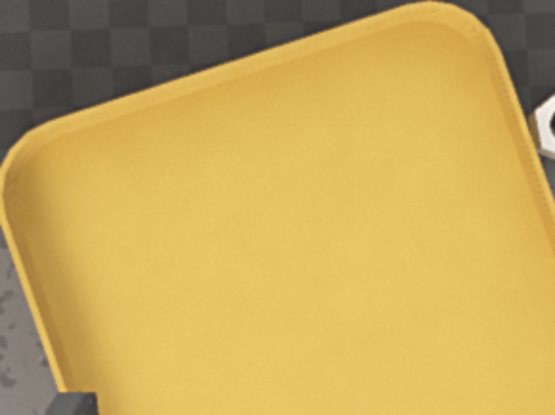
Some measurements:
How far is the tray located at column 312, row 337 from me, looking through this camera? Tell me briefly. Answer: 40.1 cm, roughly.
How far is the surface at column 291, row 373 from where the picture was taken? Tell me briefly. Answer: Looks like 40.0 cm.
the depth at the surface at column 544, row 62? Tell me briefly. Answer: Maybe 41.1 cm.
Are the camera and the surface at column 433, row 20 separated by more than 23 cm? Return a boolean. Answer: True
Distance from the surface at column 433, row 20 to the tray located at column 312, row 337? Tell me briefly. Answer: Roughly 14.1 cm.
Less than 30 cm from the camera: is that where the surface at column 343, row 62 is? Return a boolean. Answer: False
